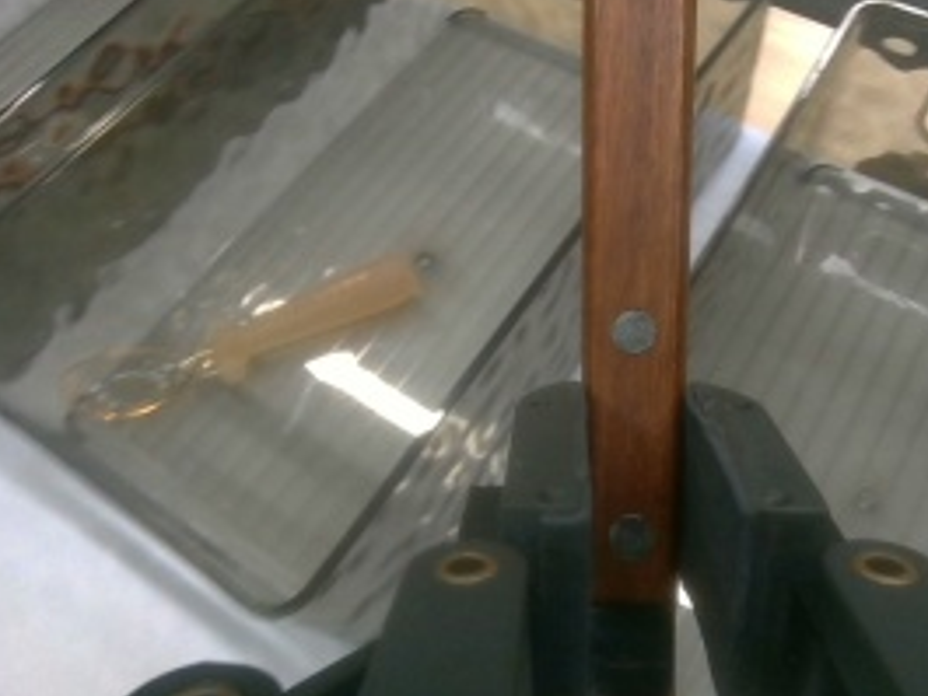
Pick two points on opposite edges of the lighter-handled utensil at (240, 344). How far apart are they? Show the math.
Physical span ≈ 13.6 cm
Opposite edges: (67, 404), (421, 283)
Span in pixels = √((421 − 67)² + (404 − 283)²) = 374 px
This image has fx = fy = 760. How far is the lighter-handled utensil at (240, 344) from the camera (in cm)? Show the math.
Depth = focal length × physical span ÷ span in pixels = 760 × 13.6 ÷ 374 = 27.6 cm
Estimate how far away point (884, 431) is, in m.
0.265
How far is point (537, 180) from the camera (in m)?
0.317
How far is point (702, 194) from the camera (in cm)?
30.4
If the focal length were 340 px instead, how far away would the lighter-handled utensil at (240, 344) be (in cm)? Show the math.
Depth = focal length × physical span ÷ span in pixels = 340 × 13.6 ÷ 374 = 12.4 cm
